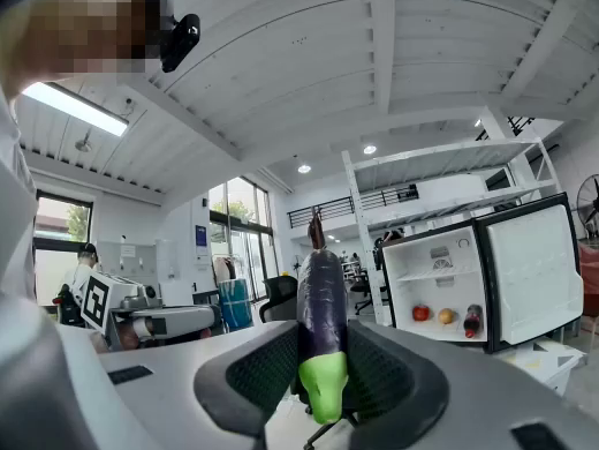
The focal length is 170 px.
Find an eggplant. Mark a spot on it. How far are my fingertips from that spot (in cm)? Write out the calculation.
Where the fingertips would meet: at (312, 315), depth ≈ 10.7 cm
Eggplant: at (323, 305), depth ≈ 11.0 cm
Ahead = object depth − fingertip depth = 11.0 − 10.7 = 0.3 cm
Right of the fingertips ≈ 0.7 cm
Down from the fingertips ≈ -0.6 cm
Total distance = √(ahead² + right² + down²) = √(0.3² + 0.7² + (-0.6)²) = 1.0 cm
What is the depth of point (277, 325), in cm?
9.3
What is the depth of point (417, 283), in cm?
82.2
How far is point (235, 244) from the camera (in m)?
4.665
